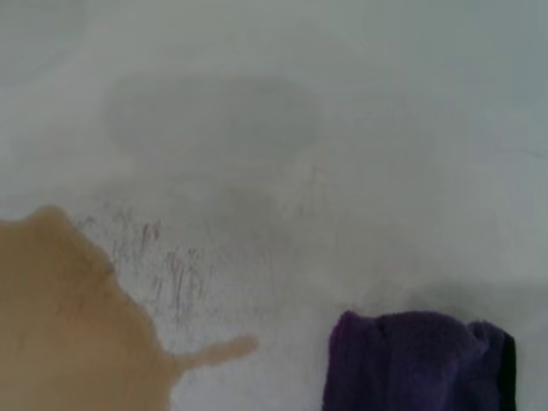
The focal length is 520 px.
### Work out how far the spot at x=127, y=73 is from the camera's viewpoint.
around 29.9 centimetres

### Check whether the spot at x=458, y=78 lies at a greater depth than the puddle located at x=69, y=324. True or false? If something is missing from the image, reply "unknown".
true

